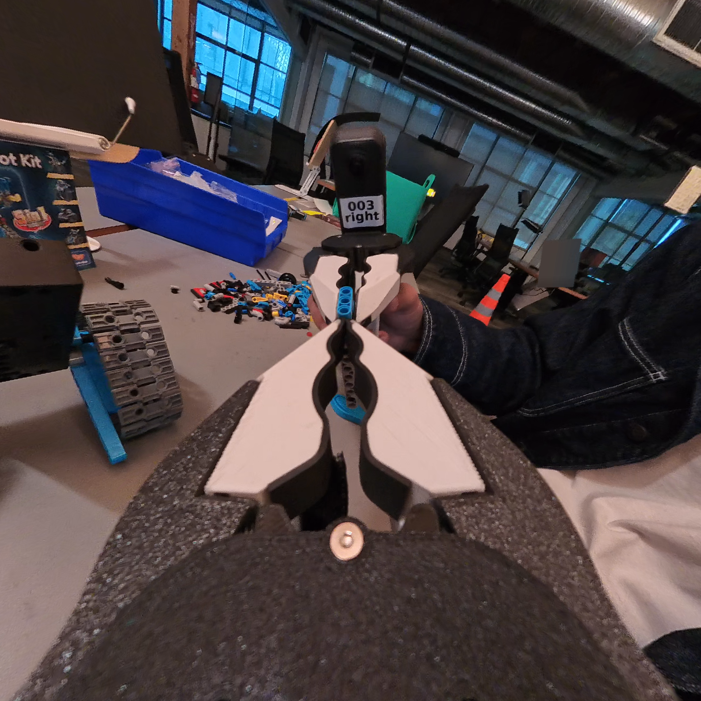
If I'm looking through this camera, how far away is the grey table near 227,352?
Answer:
330 millimetres
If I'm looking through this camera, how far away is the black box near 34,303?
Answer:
131 millimetres
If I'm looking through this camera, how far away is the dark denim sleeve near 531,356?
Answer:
398 millimetres
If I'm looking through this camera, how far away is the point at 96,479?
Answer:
186 millimetres
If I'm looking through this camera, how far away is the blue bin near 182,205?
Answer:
489 millimetres
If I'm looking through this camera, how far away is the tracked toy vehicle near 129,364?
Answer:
193 millimetres
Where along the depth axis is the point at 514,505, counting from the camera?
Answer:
61 millimetres
